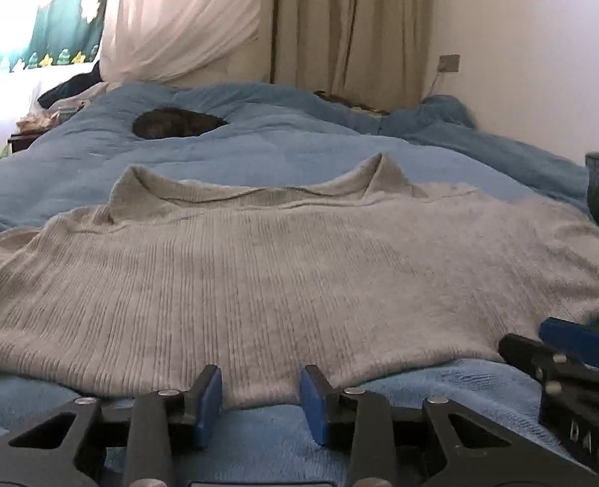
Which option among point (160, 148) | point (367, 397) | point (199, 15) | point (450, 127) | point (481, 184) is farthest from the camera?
point (199, 15)

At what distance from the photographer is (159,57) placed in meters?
1.540

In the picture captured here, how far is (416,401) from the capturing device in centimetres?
12.4

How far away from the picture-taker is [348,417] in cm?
9.7

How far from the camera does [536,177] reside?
87.3cm

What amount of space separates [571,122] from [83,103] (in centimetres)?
193.1

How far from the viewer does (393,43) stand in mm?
1702

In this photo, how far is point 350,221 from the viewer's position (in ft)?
0.857

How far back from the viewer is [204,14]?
1528 millimetres

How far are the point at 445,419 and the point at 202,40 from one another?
6.114 ft

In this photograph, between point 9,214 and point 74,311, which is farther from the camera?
point 9,214

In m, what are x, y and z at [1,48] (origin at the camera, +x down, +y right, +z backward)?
(-1.109, -1.518, -1.368)

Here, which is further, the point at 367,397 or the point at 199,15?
the point at 199,15

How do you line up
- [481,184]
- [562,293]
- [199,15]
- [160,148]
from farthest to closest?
[199,15] > [160,148] > [481,184] > [562,293]

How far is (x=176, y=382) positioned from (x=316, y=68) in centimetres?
181.6

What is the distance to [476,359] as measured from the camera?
143mm

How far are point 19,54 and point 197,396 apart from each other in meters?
2.189

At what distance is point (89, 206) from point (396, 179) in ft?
0.964

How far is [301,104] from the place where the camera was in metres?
1.445

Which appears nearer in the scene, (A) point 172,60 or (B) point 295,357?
(B) point 295,357

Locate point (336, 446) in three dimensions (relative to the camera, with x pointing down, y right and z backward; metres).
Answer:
(0.058, 0.012, -0.098)

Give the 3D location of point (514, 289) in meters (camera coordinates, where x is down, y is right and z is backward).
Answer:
(0.022, 0.123, -0.192)

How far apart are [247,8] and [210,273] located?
5.786 ft
